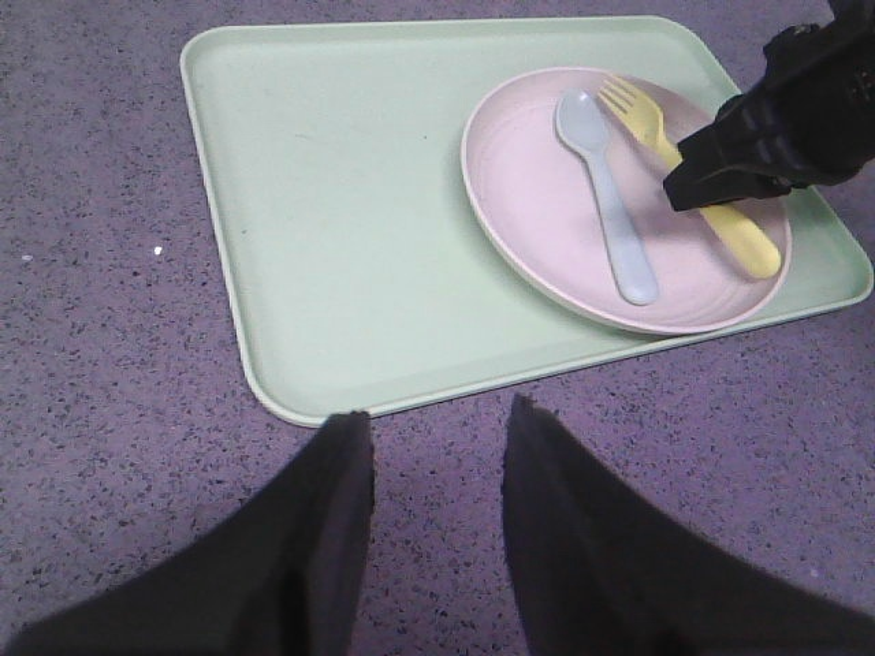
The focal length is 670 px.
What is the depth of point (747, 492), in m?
0.332
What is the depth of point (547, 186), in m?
0.410
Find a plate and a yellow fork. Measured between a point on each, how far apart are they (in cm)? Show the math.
Plate: pixel (527, 183), depth ≈ 40.8 cm
Yellow fork: pixel (636, 110), depth ≈ 43.2 cm
Gap in the image plane ≈ 8.9 cm
Depth gap = 43.2 - 40.8 = 2.4 cm
Total distance = √(gap in the image plane² + depth gap²) = √(8.9² + 2.4²) = 9.2 cm
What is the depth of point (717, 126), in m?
0.305
